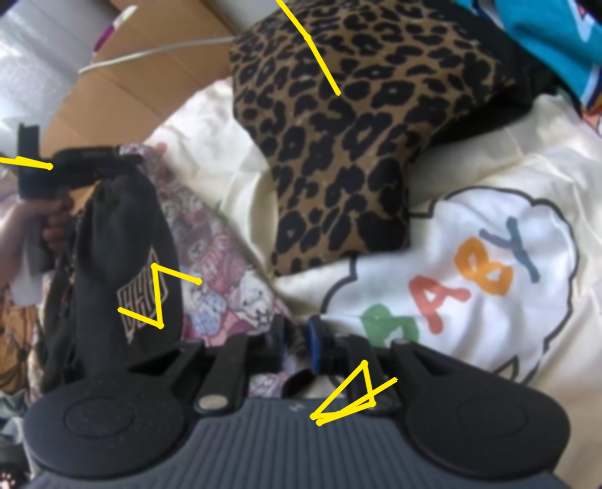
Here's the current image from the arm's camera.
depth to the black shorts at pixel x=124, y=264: 295 millimetres.
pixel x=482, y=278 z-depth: 131 millimetres.
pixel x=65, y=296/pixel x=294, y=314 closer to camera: Pixel x=294, y=314.
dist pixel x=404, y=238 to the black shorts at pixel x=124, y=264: 307 millimetres.
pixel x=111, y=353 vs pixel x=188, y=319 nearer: Pixel x=188, y=319.
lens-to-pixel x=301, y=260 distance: 173 millimetres.
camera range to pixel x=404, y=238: 145 millimetres.
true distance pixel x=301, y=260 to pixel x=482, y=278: 108 millimetres.
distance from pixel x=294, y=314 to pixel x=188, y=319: 88 millimetres.
